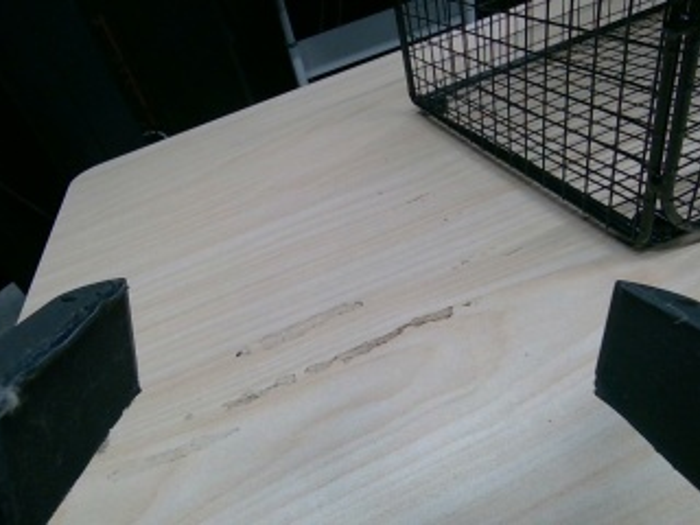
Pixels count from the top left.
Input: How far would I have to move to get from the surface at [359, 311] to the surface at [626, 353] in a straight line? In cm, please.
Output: 13 centimeters
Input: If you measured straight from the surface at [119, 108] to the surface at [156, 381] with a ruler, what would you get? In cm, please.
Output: 144 centimeters
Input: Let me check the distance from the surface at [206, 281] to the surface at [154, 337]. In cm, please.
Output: 4 centimeters
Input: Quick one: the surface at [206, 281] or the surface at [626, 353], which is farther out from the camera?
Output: the surface at [206, 281]
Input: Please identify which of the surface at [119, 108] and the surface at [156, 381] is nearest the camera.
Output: the surface at [156, 381]
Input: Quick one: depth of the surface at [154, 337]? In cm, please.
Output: 22 centimeters
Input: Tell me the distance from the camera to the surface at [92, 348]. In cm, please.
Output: 7 centimeters
